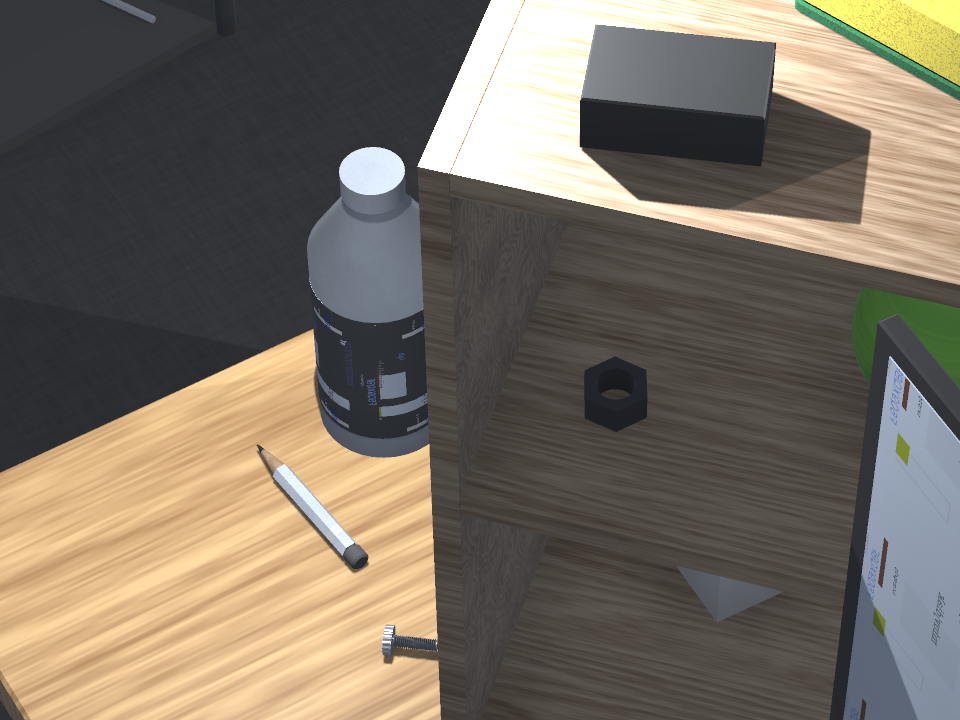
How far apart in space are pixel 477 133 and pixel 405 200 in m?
0.31

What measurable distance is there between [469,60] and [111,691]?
0.43 m

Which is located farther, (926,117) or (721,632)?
(721,632)

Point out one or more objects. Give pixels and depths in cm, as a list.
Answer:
- box (677,95): 117.1 cm
- pencil (316,511): 157.0 cm

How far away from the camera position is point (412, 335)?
1537mm

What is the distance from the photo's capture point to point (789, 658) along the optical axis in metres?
1.51

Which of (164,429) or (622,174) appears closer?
(622,174)

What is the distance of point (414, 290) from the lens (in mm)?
1515

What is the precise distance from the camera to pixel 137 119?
2788 mm

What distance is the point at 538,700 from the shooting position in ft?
4.90

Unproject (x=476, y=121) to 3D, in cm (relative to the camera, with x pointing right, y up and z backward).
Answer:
(-0.1, 8.7, -120.0)

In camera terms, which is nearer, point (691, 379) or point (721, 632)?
point (691, 379)

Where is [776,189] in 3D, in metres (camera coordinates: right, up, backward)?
(0.107, 0.061, -1.176)

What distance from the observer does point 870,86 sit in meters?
1.21

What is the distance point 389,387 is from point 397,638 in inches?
4.83

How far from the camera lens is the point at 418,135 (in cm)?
277.1

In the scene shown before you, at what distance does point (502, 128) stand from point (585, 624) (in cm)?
38.7

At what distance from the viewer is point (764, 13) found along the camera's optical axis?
48.57 inches
